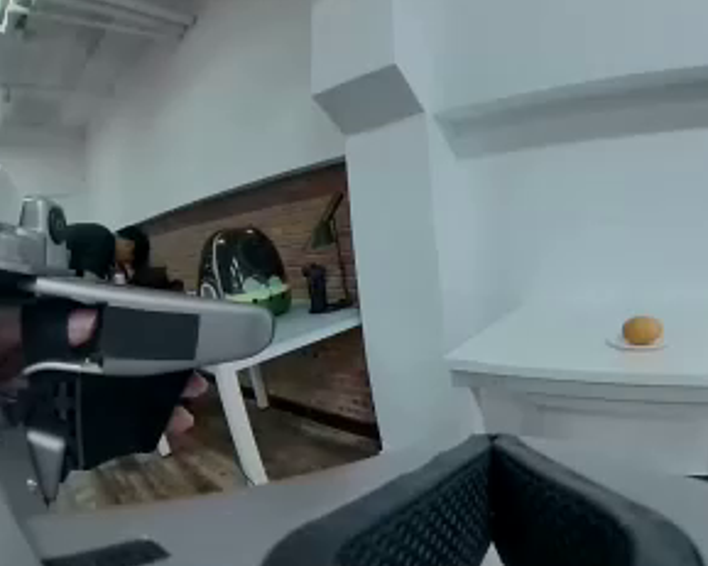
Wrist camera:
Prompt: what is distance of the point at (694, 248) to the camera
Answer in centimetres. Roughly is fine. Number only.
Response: 80

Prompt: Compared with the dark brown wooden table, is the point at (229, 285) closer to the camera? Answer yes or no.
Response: no dark brown wooden table in this image

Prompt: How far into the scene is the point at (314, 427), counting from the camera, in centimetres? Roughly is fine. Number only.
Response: 224

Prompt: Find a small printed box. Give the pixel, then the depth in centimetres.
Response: not found

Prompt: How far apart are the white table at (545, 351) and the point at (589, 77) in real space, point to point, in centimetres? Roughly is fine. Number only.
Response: 81

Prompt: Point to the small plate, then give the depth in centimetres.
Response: (618, 344), 67 cm

